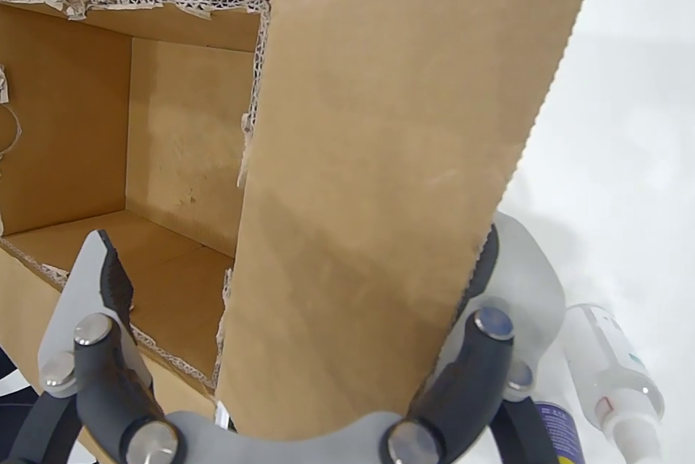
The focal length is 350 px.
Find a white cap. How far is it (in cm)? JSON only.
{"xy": [637, 440], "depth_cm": 15.1}
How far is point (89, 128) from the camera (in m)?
0.398
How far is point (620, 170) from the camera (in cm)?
22.8
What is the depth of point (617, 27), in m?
0.215
